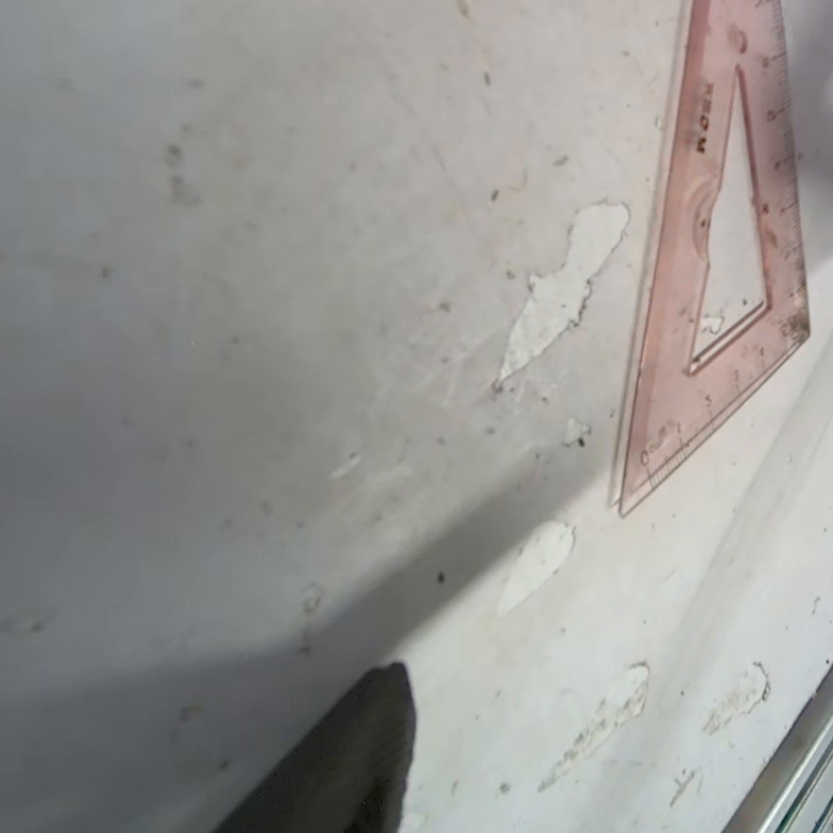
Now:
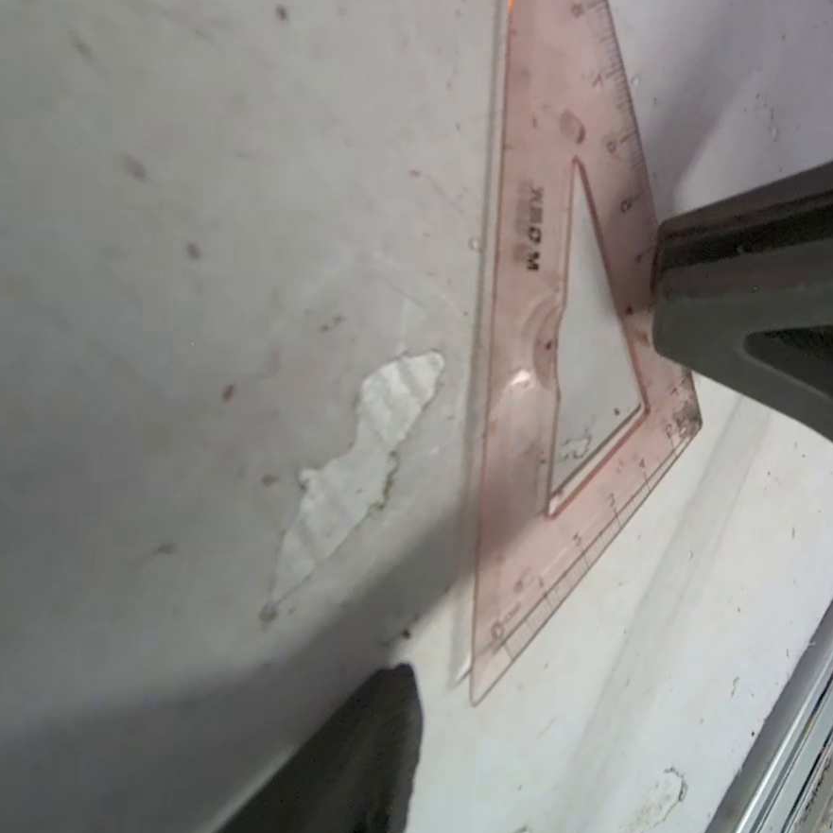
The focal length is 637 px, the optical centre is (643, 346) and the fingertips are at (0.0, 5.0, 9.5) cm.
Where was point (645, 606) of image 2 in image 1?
[751, 493]
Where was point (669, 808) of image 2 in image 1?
[754, 703]
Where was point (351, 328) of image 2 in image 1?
[573, 168]
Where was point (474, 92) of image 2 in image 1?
out of view
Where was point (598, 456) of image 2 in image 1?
[728, 336]
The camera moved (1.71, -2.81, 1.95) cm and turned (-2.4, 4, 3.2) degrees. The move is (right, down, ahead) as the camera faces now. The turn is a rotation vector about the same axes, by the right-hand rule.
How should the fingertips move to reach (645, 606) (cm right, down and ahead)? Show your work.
Same point in image 1: (751, 493)
Lens distortion: small
Without the rotation = (751, 493) rotated by (2.4, -4, -3.2) degrees = (712, 459)
Parallax in y = 459 − 606 = -147 px
Pixels from centre = 459 − 346 = 113 px
Depth = (focal length × move down − pixels from centre × move ahead) / parallax = (637 × (-2.81) − 113 × 1.95) / (-147) = (-1789.97 − 220.35) / (-147) = -2010.32 / (-147) = 13.7 cm
Right of the camera ≈ 0.0 cm
Down from the camera ≈ 5.3 cm
Offset = (right, down, depth) − fingertips = (0.0, 5.3, 13.7) − (0.0, 5.0, 9.5) = (0.0, 0.3, 4.2) cm
Would closing now pinch that exact spot? no
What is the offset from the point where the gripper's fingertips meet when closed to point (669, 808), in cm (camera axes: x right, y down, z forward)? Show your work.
Same point in image 1: (754, 703)
Lens distortion: small
Without the rotation = (754, 703) rotated by (2.4, -4, -3.2) degrees = (725, 660)
Parallax in y = 660 − 808 = -148 px
Pixels from centre = 660 − 346 = 314 px
Depth = (focal length × move down − pixels from centre × move ahead) / parallax = (637 × (-2.81) − 314 × 1.95) / (-148) = (-1789.97 − 612.3) / (-148) = -2402.27 / (-148) = 16.2 cm
Right of the camera ≈ 0.7 cm
Down from the camera ≈ 11.0 cm
Offset = (right, down, depth) − fingertips = (0.7, 11.0, 16.2) − (0.0, 5.0, 9.5) = (0.7, 6.0, 6.7) cm
Would closing now pinch that exact spot? no
